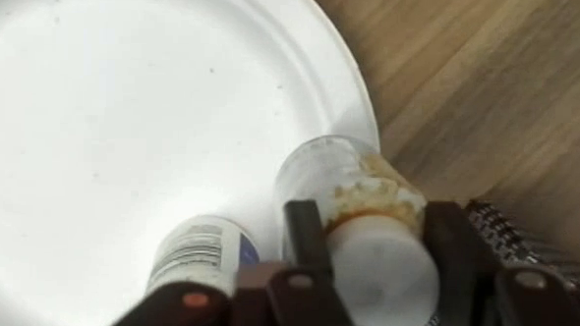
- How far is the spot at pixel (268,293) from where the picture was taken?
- Approx. 12.6 cm.
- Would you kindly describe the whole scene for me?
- A dark gripper is holding a clear container with a white lid and some orange-brown residue inside, over the edge of a round white plate. Another white container with a printed label is next to it. A wooden surface is visible beside the plate.
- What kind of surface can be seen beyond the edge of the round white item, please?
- A brown wood-grain surface
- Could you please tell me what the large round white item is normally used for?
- It looks like a plate, which is normally used for serving or holding food.
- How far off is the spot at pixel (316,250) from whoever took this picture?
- Approx. 14.2 cm.
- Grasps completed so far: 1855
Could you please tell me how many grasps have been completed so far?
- So far, 1855 grasps have been completed.
